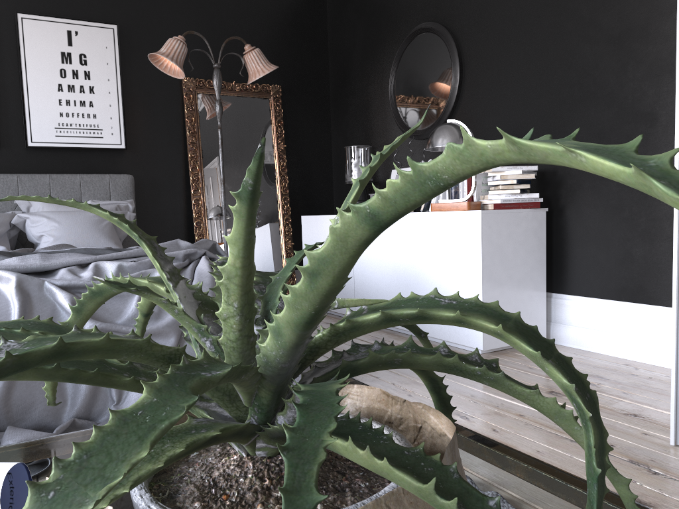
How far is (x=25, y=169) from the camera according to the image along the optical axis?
484 cm

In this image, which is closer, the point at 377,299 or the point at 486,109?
the point at 377,299

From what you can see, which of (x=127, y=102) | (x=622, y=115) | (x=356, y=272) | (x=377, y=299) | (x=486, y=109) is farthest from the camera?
(x=127, y=102)

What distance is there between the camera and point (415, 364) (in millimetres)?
347

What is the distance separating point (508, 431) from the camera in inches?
92.6

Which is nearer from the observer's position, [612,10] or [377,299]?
[377,299]

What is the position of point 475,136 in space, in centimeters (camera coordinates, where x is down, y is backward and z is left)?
(-96, -437, -101)

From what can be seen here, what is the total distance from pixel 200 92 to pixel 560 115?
329cm

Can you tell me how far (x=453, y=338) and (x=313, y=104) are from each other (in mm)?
3338

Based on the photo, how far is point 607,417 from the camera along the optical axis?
2.47 m

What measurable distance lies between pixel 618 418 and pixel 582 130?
1.87 meters

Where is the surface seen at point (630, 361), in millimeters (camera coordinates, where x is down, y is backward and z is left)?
(541, -3335, -1650)

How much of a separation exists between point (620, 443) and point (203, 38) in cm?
426

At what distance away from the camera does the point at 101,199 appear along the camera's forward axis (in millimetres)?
4982

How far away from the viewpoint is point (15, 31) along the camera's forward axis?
15.6 feet

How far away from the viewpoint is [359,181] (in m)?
0.34

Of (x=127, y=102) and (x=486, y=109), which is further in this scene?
(x=127, y=102)

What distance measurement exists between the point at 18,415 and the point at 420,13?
4125 mm

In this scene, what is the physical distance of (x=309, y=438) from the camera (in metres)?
0.22

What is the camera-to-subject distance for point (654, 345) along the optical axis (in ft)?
10.6

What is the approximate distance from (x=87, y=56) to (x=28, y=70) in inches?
18.9

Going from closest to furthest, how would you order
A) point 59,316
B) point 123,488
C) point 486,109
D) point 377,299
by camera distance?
point 123,488, point 377,299, point 59,316, point 486,109

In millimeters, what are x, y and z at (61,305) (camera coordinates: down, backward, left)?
(168, -2541, 1202)
